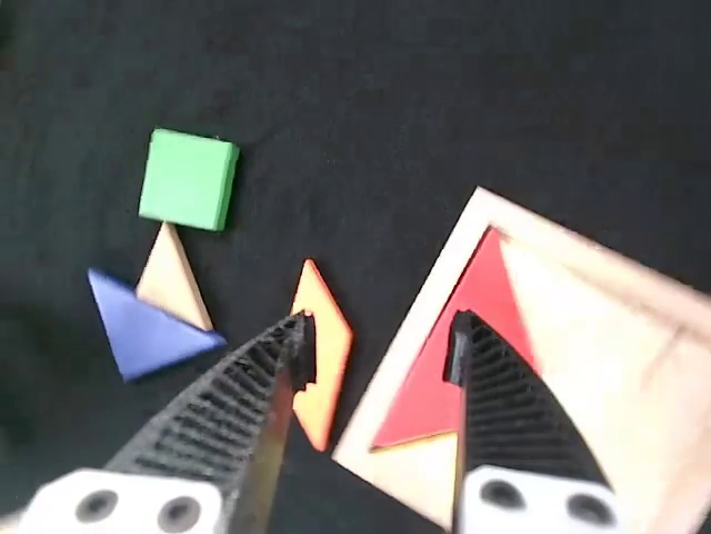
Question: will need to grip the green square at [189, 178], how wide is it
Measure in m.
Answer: To grasp the green square at [189, 178], the gripper must open about 0.037 meters.

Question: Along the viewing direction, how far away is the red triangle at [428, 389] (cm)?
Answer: The distance between the lens and the red triangle at [428, 389] is 19.7 centimeters.

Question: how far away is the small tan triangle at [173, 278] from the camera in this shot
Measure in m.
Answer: The estimated depth of the small tan triangle at [173, 278] from the camera is 0.214 meters.

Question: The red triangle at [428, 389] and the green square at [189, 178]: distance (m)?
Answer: The distance from the red triangle at [428, 389] to the green square at [189, 178] is 0.127 meters.

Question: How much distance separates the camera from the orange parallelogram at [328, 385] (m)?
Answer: The camera sees the orange parallelogram at [328, 385] at a depth of 0.203 meters.

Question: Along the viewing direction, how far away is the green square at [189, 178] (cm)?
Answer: The distance between the lens and the green square at [189, 178] is 20.5 centimeters.

